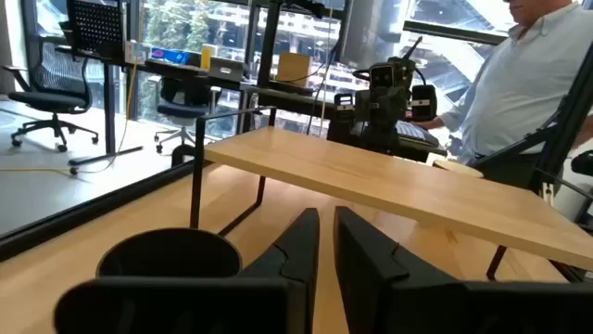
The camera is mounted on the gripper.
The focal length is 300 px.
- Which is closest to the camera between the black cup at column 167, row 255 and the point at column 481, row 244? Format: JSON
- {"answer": "black cup at column 167, row 255"}
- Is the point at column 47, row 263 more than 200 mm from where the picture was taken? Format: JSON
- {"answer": true}
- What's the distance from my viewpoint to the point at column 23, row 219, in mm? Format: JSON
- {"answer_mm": 1641}
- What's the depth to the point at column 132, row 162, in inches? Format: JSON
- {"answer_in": 105.0}
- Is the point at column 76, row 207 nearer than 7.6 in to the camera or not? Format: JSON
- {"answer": false}
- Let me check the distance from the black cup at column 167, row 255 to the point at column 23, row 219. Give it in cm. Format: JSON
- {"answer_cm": 203.9}
